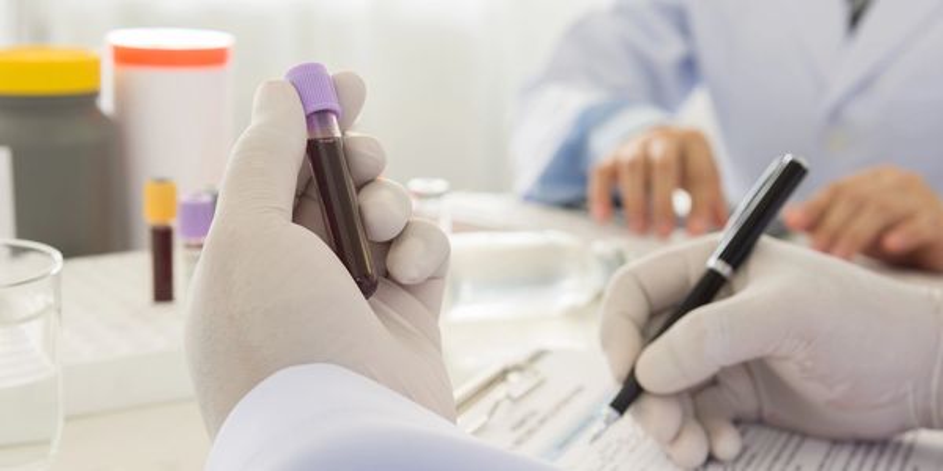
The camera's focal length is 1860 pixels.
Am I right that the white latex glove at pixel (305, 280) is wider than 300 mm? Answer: no
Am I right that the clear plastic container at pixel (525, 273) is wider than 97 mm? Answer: no
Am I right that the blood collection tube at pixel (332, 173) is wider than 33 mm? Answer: no
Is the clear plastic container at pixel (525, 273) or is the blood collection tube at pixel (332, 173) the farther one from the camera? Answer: It would be the clear plastic container.
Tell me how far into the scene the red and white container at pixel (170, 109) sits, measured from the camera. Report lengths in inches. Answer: That's 48.9 in.
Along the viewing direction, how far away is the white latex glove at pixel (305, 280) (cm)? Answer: About 77.2 cm from the camera.
